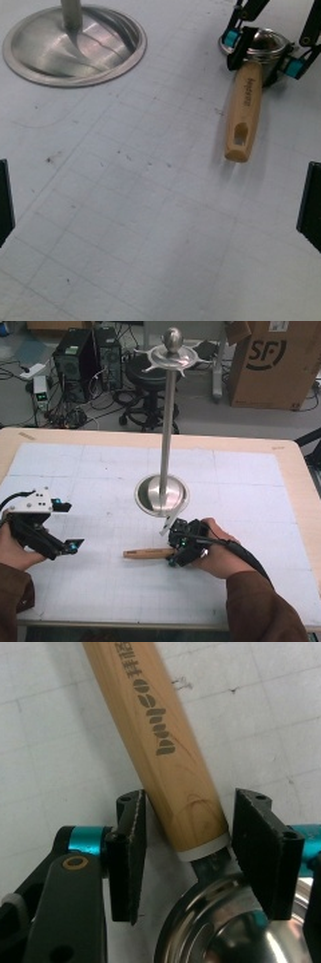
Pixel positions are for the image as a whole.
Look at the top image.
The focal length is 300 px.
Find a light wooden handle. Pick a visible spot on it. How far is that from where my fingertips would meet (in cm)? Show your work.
Where the fingertips would meet: pixel (150, 175), depth ≈ 11.4 cm
Light wooden handle: pixel (246, 108), depth ≈ 22.8 cm
Ahead = object depth - fingertip depth = 22.8 - 11.4 = 11.4 cm
Right of the fingertips ≈ 8.2 cm
Down from the fingertips ≈ -4.4 cm
Total distance = √(ahead² + right² + down²) = √(11.4² + 8.2² + (-4.4)²) = 14.7 cm
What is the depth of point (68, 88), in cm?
27.2
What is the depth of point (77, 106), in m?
0.259
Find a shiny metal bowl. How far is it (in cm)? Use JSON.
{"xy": [266, 43], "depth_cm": 29.3}
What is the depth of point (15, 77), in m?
0.281
